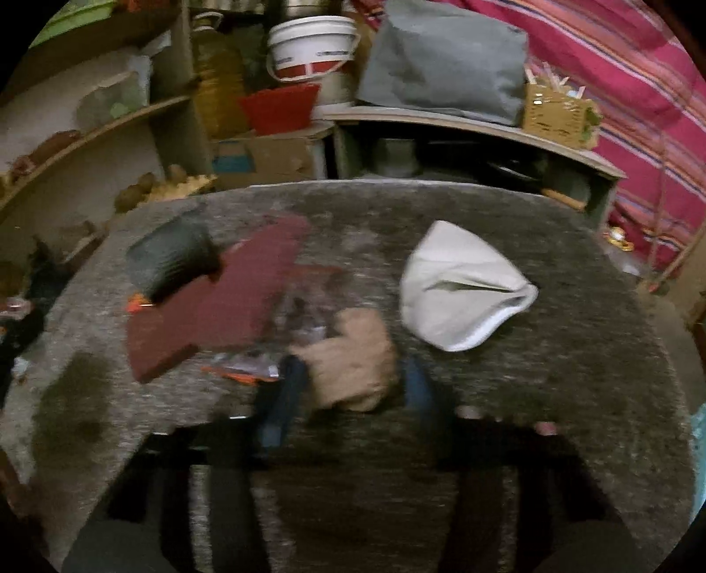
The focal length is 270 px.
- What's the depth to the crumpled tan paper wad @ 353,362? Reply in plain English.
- Around 11.6 cm.
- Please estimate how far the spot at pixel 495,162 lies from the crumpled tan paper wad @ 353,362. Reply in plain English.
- Looks like 68.1 cm.
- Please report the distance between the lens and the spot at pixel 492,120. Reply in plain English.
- That's 51.5 cm.
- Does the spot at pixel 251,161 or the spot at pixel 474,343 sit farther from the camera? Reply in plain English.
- Farther: the spot at pixel 251,161
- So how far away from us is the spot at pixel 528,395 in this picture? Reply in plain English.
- Maybe 12.1 cm.
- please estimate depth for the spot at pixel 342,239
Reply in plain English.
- Depth: 23.7 cm.
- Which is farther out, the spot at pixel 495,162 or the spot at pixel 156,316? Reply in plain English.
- The spot at pixel 495,162, it's more distant.
